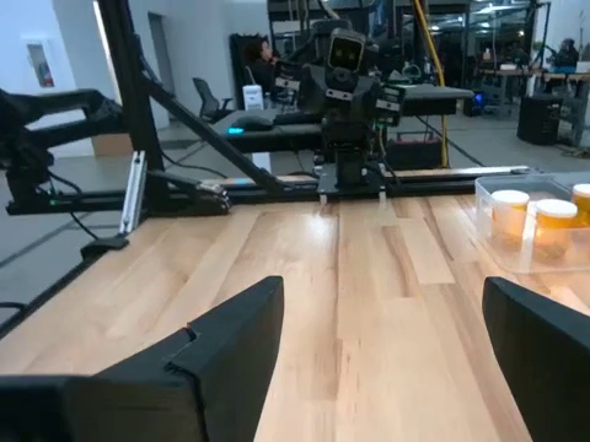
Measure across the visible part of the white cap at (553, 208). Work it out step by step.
Real span ≈ 4.6 cm
Edges: (537, 208), (577, 208)
Apparent span = 577 - 537 = 40 px
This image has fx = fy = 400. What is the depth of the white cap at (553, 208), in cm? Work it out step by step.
Depth = focal length · real span / apparent span = 400 · 4.6 / 40 = 46.0 cm
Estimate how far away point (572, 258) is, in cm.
46.9
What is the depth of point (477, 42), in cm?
548.6
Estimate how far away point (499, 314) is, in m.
0.096
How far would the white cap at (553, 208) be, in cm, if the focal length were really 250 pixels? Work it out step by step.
Depth = focal length · real span / apparent span = 250 · 4.6 / 40 = 28.8 cm
